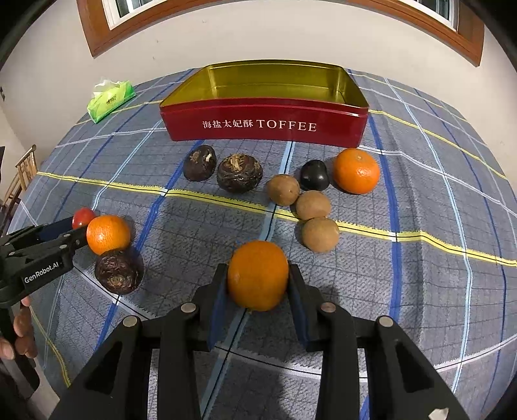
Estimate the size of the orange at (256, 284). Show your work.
Physical size ~ 4.0 cm
Edge pixels: (253, 310), (262, 240)
Apparent size = sqrt((262 - 253)**2 + (310 - 240)**2) = 71 px
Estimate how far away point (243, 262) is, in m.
0.10
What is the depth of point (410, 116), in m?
0.24
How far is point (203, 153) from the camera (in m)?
0.17
